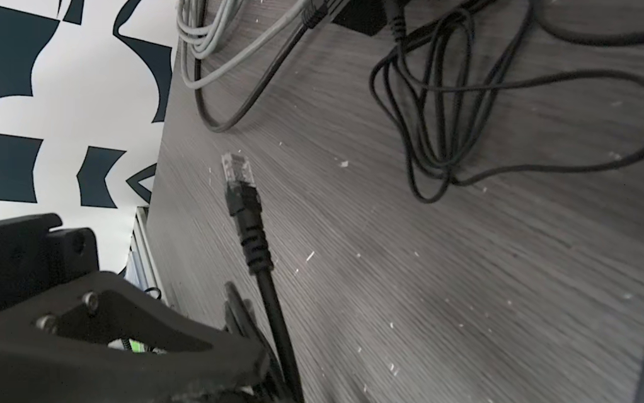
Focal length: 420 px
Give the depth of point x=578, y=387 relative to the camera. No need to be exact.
15 centimeters
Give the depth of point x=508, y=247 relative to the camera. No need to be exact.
17 centimeters
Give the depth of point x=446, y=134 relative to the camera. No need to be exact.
19 centimeters
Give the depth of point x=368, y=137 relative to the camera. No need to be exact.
23 centimeters
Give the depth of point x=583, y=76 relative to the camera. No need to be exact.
15 centimeters
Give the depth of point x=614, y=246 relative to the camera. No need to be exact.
14 centimeters
